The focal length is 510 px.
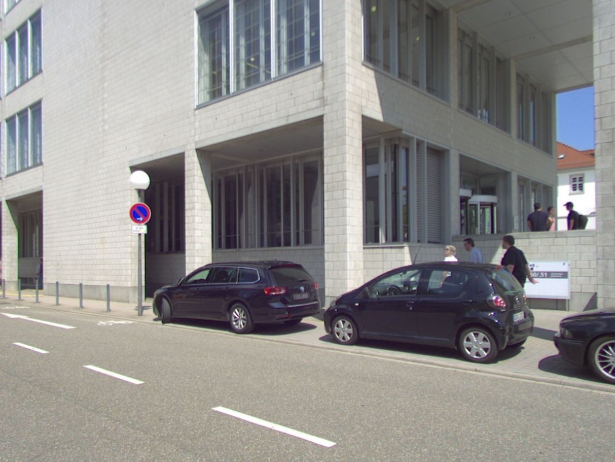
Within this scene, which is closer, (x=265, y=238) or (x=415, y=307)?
(x=415, y=307)

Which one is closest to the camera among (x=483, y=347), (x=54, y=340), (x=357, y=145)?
(x=483, y=347)

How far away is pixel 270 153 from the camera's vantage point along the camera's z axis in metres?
15.9

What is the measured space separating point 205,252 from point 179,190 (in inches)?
277

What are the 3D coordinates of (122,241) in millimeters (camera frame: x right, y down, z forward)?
(-6680, 360, 17684)

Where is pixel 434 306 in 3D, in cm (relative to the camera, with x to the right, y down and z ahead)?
(193, 114, 802)

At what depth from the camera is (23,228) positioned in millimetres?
30954

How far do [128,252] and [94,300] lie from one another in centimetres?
310

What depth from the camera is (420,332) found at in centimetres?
830

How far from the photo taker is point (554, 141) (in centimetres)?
2477

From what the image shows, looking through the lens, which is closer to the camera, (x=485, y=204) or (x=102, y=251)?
(x=102, y=251)

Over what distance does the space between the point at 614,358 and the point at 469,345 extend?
1.78 meters

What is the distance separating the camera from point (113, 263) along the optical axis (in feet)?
59.2

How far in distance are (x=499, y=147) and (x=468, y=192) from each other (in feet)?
9.82

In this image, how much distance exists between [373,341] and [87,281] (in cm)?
1399

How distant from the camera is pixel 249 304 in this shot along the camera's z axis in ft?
33.3

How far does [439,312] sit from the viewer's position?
8133 millimetres

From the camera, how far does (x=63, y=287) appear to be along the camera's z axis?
67.5ft

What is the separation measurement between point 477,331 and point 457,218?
8905 mm

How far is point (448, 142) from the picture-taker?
627 inches

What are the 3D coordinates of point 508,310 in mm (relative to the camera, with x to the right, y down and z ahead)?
(2892, 1136, 7673)

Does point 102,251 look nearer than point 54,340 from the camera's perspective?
No

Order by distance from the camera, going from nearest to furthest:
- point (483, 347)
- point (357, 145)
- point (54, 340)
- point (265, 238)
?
point (483, 347), point (54, 340), point (357, 145), point (265, 238)
